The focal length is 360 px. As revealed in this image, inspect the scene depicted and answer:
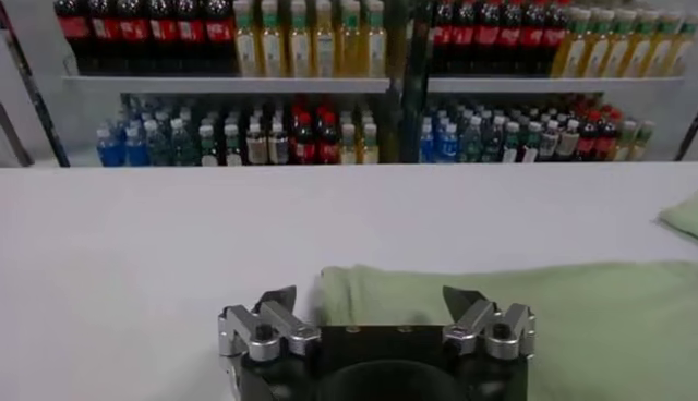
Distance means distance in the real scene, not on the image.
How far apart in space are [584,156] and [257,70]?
113.3 centimetres

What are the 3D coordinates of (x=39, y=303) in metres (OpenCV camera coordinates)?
(-0.202, 0.064, 0.229)

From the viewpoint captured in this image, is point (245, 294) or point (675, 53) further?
point (675, 53)

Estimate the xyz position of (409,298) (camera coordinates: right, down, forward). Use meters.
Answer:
(0.040, 0.065, 0.248)

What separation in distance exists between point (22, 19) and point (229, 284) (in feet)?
3.472

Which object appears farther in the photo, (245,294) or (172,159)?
(172,159)

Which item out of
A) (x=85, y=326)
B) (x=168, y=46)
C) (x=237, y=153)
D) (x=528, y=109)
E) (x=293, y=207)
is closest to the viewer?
(x=85, y=326)

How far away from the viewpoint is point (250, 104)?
125.7 centimetres

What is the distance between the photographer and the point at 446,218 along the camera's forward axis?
1.078 feet

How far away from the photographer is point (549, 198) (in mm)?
367

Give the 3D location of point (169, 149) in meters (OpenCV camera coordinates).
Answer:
(-0.542, -0.161, 1.056)

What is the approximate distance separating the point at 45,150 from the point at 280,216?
1.550 meters

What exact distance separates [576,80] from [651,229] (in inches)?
38.28

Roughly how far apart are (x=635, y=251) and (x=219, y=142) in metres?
1.058

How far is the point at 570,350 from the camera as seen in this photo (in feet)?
0.713

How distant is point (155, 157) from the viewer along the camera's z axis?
105.2 cm

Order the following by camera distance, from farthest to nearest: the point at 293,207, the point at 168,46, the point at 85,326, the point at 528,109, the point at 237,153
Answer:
the point at 528,109 → the point at 237,153 → the point at 168,46 → the point at 293,207 → the point at 85,326

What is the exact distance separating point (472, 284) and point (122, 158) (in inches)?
43.98

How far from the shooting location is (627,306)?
0.811 ft

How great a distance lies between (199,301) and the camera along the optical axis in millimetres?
236

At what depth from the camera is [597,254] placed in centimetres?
29.5

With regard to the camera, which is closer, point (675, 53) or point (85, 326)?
point (85, 326)

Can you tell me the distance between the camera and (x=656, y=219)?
0.342 meters
